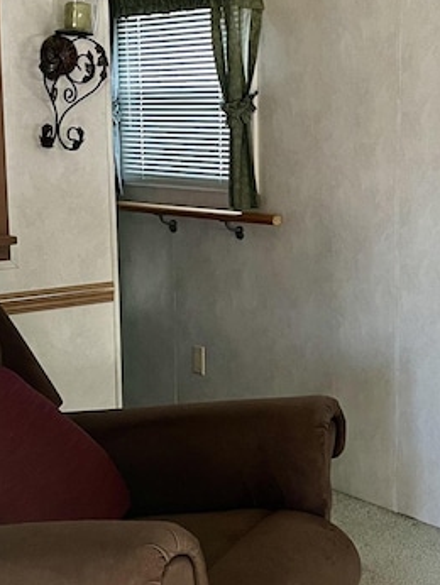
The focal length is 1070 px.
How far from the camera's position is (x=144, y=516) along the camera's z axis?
2438mm

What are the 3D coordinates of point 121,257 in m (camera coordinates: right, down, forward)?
(-0.45, -0.16, 5.02)

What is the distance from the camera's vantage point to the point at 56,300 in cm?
343

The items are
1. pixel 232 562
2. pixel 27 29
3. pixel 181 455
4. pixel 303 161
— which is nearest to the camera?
pixel 232 562

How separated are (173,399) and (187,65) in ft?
4.71

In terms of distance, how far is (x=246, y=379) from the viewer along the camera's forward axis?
14.4 feet

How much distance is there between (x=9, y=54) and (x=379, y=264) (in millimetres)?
1416

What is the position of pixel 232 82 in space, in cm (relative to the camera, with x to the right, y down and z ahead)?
(5, -81, 413)

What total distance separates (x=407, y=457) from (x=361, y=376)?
342mm

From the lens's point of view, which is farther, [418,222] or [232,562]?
[418,222]

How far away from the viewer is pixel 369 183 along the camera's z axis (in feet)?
12.3

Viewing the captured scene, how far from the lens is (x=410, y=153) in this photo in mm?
3576

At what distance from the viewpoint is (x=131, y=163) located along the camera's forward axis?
16.0 ft

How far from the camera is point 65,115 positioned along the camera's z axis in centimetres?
339

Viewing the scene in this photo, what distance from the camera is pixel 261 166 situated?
4.21 metres

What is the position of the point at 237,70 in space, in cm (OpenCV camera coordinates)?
(7, -85, 412)

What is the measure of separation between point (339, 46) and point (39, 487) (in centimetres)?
221

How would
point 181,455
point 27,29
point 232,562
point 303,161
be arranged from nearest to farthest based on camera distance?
point 232,562 → point 181,455 → point 27,29 → point 303,161

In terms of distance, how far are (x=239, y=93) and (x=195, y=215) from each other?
542 mm

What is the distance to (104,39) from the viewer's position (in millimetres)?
3449

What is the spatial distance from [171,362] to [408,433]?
1.40 metres

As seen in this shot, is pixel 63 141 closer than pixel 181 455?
No

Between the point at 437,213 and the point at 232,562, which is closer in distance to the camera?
the point at 232,562
